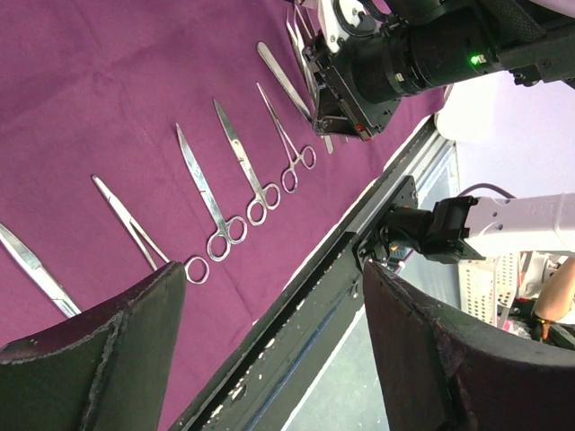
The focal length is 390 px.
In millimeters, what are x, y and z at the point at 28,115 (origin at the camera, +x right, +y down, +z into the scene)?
(-165, -64, 238)

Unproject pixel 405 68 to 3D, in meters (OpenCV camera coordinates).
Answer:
(0.087, -0.109, 0.291)

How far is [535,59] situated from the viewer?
22.6cm

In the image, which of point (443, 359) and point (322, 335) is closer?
point (443, 359)

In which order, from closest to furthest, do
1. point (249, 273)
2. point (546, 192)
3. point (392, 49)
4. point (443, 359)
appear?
point (443, 359), point (392, 49), point (249, 273), point (546, 192)

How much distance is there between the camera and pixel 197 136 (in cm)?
33.8

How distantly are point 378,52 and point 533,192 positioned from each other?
2.150 feet

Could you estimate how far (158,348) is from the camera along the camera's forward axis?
113mm

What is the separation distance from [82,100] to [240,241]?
19.4 cm

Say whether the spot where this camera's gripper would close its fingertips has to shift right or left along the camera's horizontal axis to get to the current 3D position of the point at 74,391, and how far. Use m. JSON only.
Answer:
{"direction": "left", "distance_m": 0.031}

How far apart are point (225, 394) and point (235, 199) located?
0.209m

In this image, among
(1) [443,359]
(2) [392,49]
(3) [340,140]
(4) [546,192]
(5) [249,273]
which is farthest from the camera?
(4) [546,192]

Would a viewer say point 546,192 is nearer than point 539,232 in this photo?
No

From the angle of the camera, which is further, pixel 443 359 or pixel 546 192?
pixel 546 192

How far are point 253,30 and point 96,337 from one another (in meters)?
0.356

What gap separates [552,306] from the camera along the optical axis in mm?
1445

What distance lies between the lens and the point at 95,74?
26.5 centimetres

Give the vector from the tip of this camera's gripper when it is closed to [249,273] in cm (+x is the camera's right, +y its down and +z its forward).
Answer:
(-3.5, 4.2, 26.0)

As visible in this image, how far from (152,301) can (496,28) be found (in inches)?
9.79

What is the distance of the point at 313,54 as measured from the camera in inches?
12.65

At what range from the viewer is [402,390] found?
0.339ft

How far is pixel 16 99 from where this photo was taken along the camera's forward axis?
232 mm

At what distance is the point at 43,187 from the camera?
0.821 ft

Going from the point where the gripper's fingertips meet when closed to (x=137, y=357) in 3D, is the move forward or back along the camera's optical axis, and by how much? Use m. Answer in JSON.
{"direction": "back", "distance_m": 0.054}

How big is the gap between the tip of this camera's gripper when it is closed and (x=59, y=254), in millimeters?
192

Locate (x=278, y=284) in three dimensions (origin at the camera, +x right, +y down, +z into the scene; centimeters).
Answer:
(-1.2, 7.9, 44.8)

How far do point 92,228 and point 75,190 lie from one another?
3.1cm
